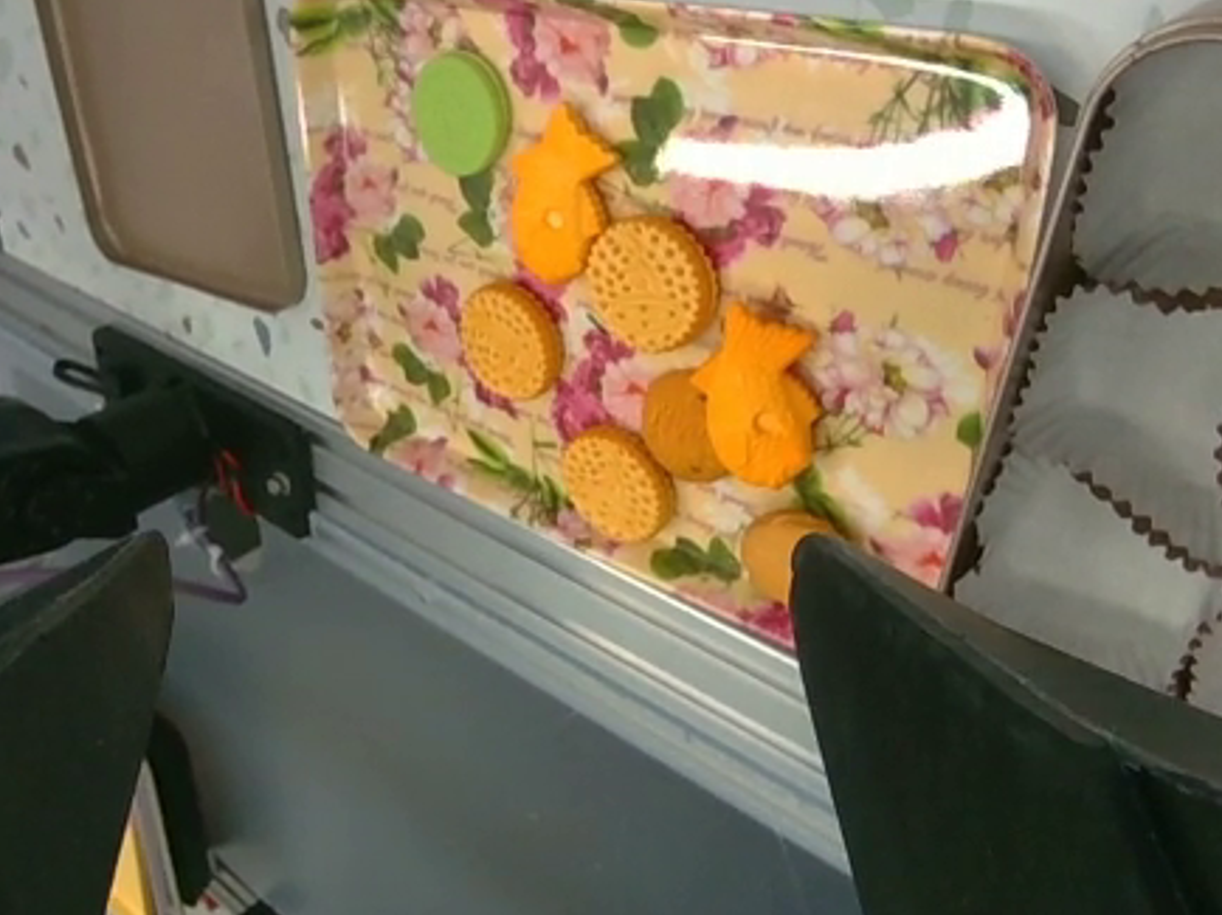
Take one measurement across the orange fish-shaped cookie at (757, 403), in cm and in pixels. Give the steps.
Actual size: about 5.2 cm
Endpoints: (731, 472), (787, 325)
Size in the image = sqrt((787 - 731)^2 + (472 - 325)^2) = 157 px
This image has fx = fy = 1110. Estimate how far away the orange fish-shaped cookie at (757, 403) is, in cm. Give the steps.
Distance = focal length * actual size / size in the image = 1110 * 5.2 / 157 = 36.8 cm
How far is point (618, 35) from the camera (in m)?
0.359
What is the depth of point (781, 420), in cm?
35.4
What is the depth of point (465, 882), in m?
0.653
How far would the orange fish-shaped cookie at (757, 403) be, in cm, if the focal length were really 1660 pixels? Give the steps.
Distance = focal length * actual size / size in the image = 1660 * 5.2 / 157 = 55.0 cm
